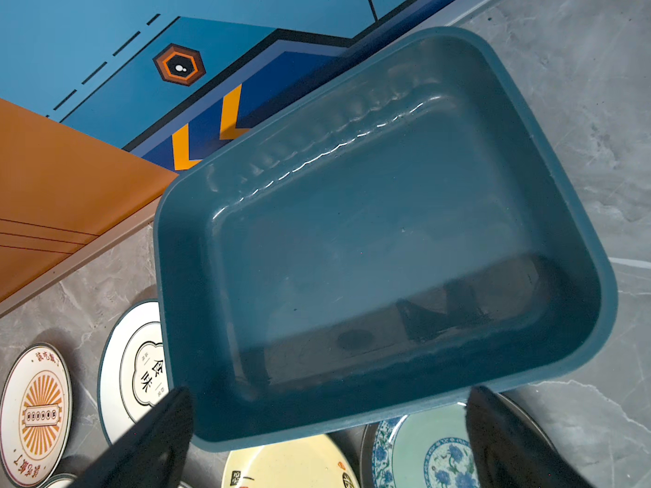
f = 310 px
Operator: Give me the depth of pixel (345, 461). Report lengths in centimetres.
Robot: 28.7 cm
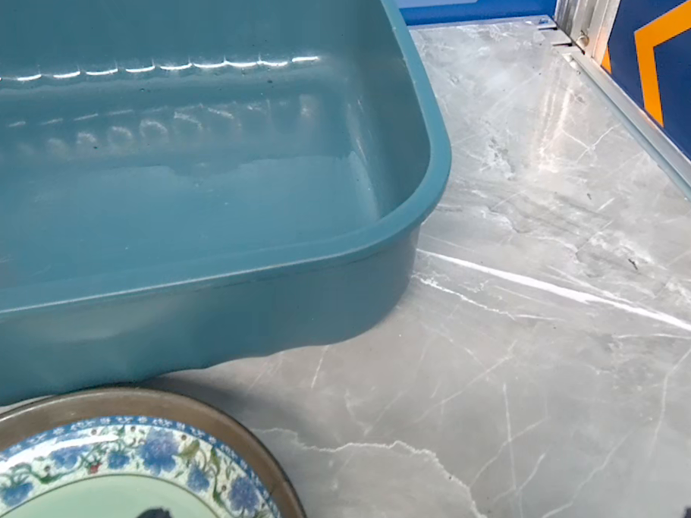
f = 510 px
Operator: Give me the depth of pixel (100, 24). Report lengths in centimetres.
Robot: 33.2 cm
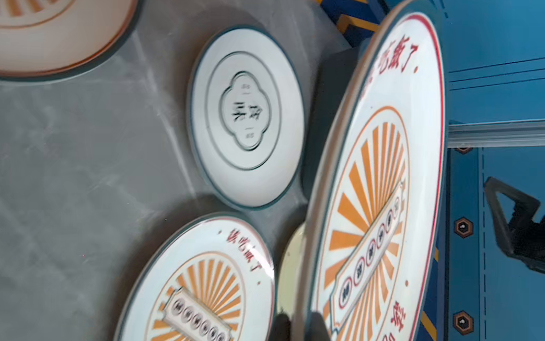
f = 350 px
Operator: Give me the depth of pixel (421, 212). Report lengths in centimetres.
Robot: 20.6 cm
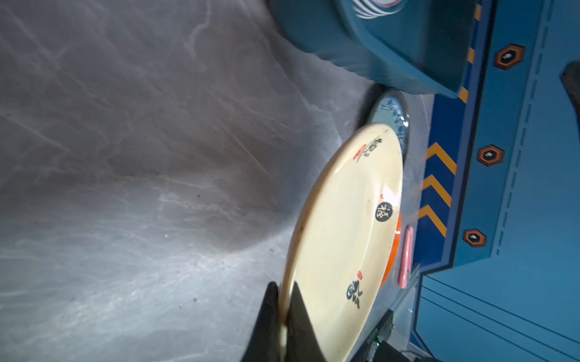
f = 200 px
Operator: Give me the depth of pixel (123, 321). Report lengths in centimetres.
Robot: 12.4 cm
